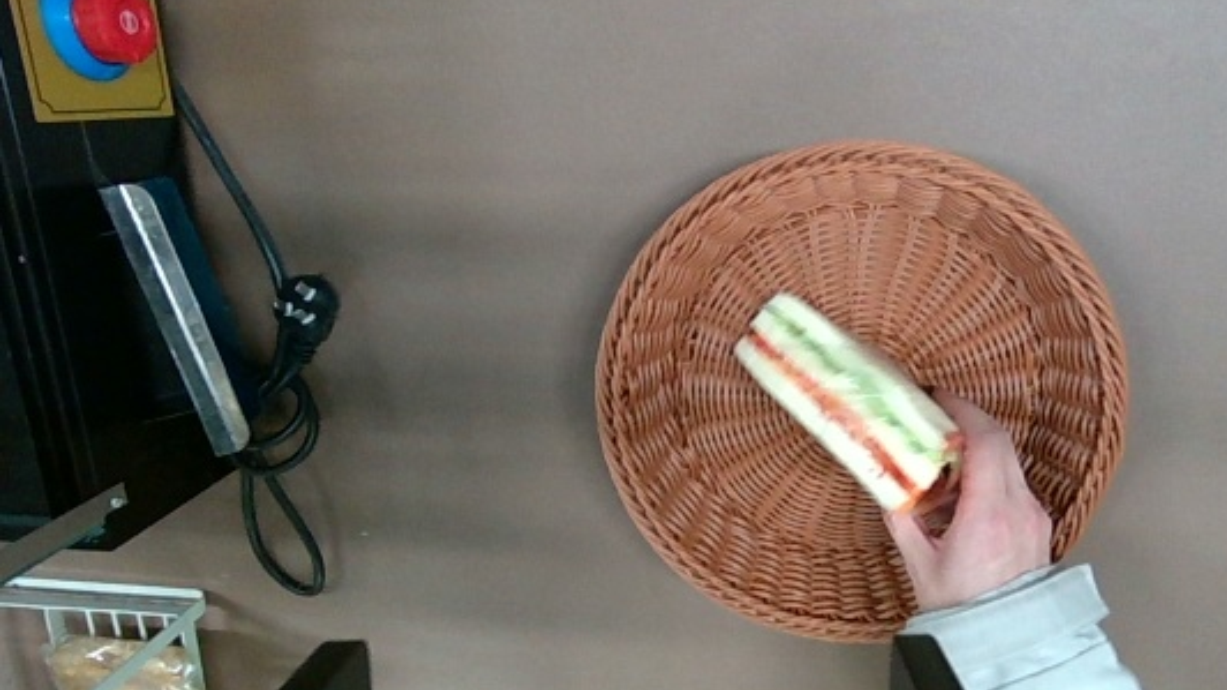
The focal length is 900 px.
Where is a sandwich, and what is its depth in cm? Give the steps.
Position in the image: (847, 398)
Edge pixels: (761, 308), (947, 494)
Size in pixels = sqrt((947 - 761)^2 + (494 - 308)^2) = 263 px
Real size: about 14.4 cm
Distance from the camera = focal length * real size / size in pixels = 900 * 14.4 / 263 = 49.3 cm
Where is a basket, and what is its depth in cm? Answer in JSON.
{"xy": [695, 285], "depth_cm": 52.4}
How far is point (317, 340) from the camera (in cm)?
56.3
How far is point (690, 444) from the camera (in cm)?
56.0
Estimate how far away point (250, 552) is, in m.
0.631
